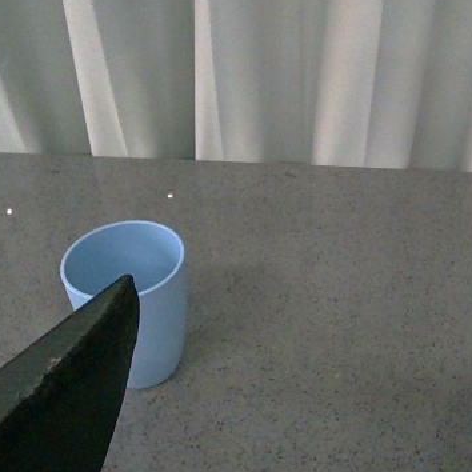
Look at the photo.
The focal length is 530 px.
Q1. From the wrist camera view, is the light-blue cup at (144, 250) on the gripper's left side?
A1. yep

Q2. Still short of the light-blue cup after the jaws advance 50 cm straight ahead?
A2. nope

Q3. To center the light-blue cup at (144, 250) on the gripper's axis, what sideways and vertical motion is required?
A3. left: 12.8 cm / down: 17.0 cm

